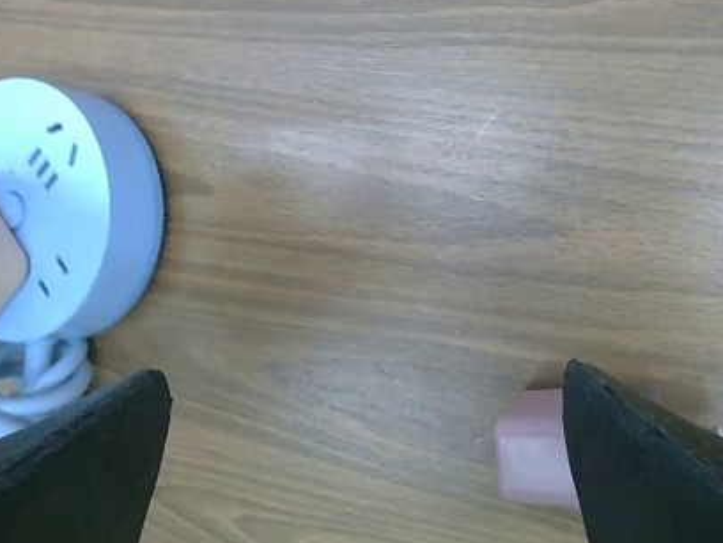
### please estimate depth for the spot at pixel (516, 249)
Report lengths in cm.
roughly 22.7 centimetres

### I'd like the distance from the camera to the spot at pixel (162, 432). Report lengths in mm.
roughly 146 millimetres

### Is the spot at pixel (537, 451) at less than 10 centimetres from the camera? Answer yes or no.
no

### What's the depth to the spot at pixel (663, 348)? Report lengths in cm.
roughly 21.1 centimetres

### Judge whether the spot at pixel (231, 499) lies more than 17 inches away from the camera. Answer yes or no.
no

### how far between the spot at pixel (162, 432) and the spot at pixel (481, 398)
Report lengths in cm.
roughly 12.2 centimetres

